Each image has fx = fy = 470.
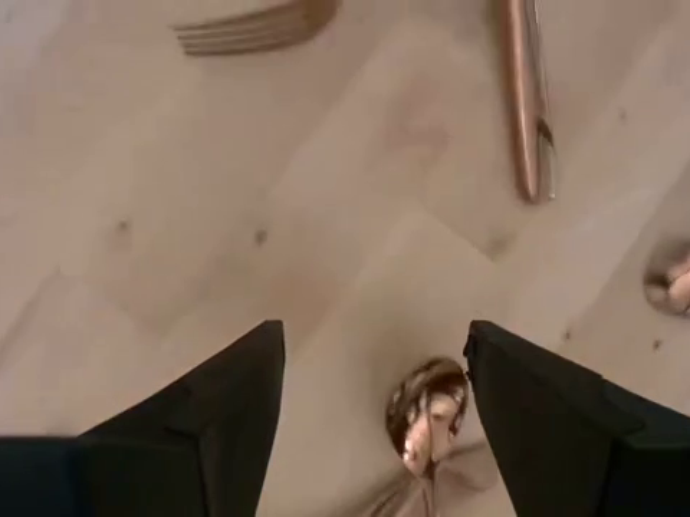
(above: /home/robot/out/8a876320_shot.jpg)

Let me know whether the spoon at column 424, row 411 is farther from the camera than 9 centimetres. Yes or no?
Yes.
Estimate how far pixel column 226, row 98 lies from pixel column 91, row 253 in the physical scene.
About 7.6 centimetres.
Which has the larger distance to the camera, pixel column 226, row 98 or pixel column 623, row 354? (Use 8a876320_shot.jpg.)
Pixel column 623, row 354.
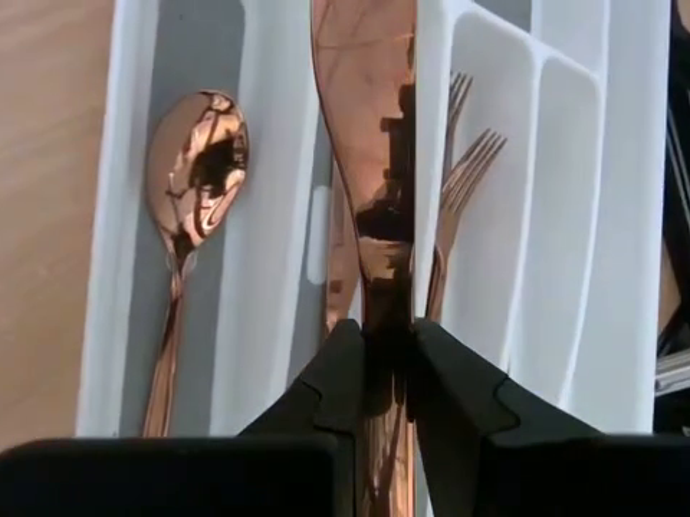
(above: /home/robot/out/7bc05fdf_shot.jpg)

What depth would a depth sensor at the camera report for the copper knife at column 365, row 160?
About 9.3 centimetres.
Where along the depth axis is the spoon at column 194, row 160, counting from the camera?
About 15.0 centimetres.
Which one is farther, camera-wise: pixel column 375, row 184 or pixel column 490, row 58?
Pixel column 490, row 58.
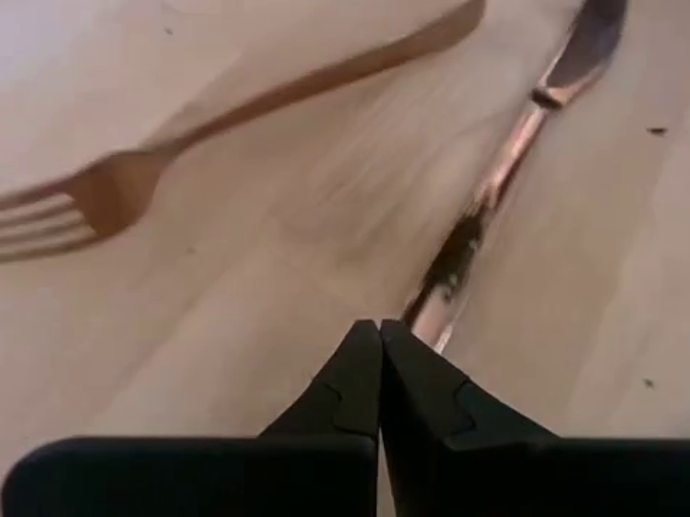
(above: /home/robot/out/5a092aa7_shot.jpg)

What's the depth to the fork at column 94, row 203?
About 12.4 centimetres.
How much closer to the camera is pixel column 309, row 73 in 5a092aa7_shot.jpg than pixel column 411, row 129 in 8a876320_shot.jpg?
3.4 centimetres.
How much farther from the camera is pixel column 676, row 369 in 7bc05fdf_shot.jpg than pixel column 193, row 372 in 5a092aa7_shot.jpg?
25.4 centimetres.
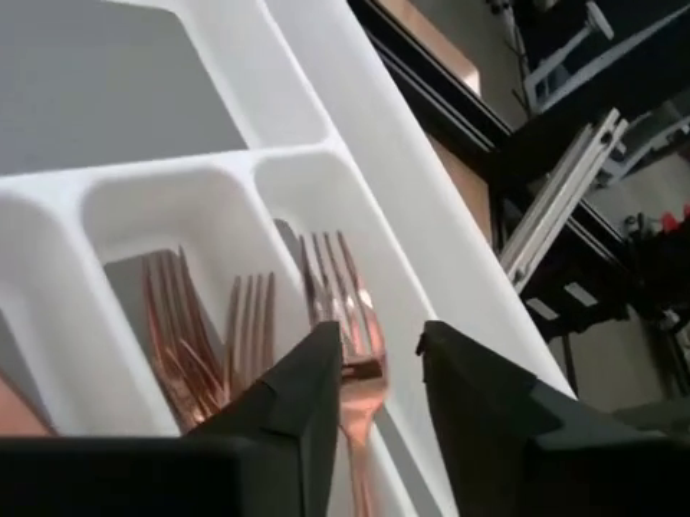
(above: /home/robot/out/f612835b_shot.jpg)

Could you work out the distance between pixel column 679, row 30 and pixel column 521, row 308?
About 22.3 centimetres.
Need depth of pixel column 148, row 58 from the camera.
About 21.0 centimetres.
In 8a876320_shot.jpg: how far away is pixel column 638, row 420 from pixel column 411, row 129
About 14.6 centimetres.
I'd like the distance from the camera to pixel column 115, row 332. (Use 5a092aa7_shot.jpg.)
About 11.2 centimetres.
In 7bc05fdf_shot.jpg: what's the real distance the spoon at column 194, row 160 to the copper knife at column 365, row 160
About 7.9 centimetres.
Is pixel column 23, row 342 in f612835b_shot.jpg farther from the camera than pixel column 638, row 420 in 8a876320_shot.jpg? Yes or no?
Yes.
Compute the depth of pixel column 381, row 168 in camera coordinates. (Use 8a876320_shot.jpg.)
About 18.6 centimetres.
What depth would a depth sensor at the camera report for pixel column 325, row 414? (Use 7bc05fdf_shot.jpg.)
About 6.2 centimetres.
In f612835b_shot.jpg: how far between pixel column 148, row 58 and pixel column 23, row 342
About 14.3 centimetres.
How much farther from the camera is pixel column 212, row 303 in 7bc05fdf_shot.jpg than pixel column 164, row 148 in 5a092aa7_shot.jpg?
3.7 centimetres.
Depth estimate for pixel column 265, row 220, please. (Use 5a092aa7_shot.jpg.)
About 12.8 centimetres.
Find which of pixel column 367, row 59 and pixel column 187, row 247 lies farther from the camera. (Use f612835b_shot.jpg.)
Pixel column 367, row 59.
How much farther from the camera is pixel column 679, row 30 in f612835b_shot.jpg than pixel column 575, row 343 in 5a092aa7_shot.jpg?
17.9 centimetres.
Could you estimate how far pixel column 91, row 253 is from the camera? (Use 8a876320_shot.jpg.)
About 16.8 centimetres.
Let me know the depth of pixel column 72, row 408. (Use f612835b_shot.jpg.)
About 12.0 centimetres.
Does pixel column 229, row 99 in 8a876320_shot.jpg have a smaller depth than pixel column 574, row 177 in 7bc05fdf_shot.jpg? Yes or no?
Yes.
